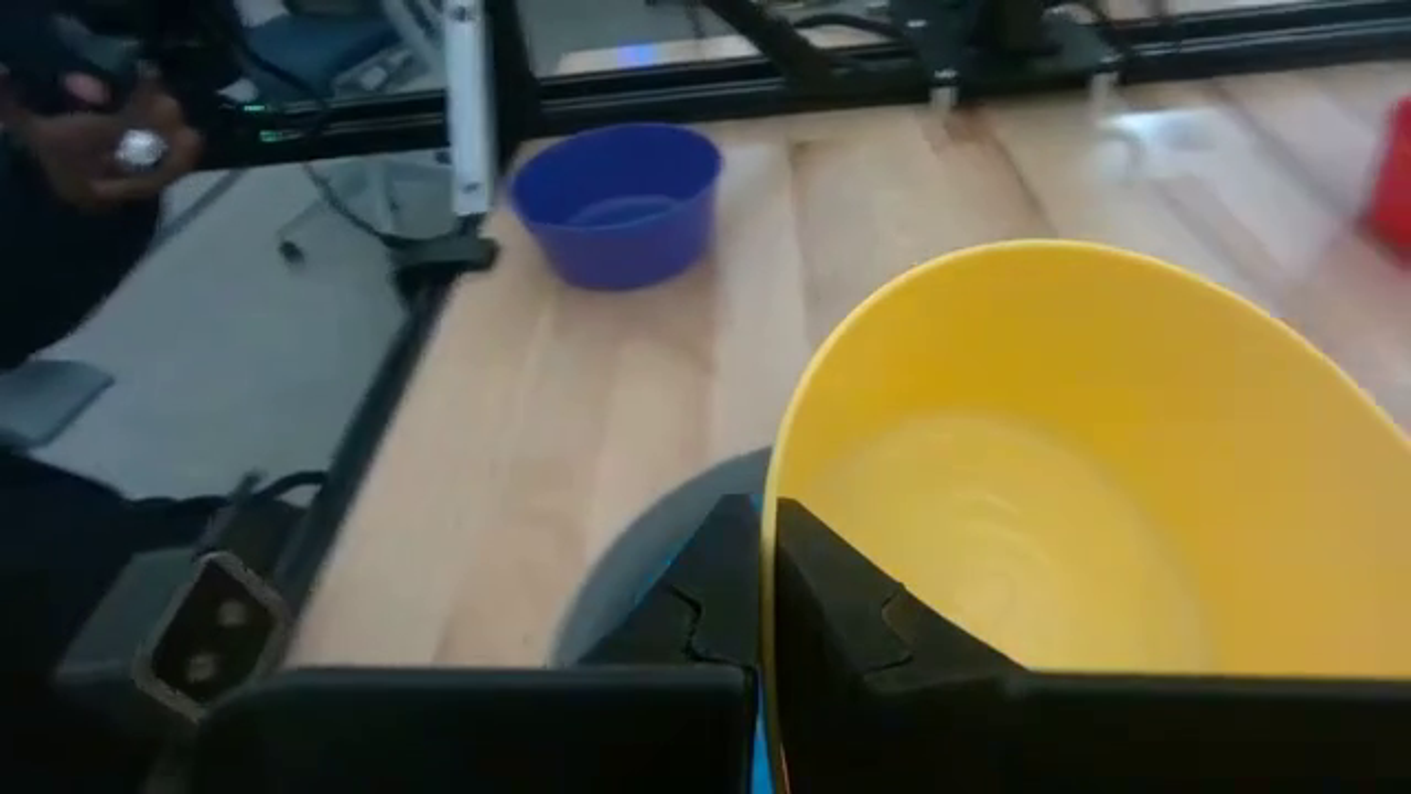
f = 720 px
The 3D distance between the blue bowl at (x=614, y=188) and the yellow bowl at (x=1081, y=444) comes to 0.35 meters.
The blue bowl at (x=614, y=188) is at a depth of 0.44 meters.
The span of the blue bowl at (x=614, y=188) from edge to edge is 0.11 meters.
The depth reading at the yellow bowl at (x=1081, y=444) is 0.15 meters.
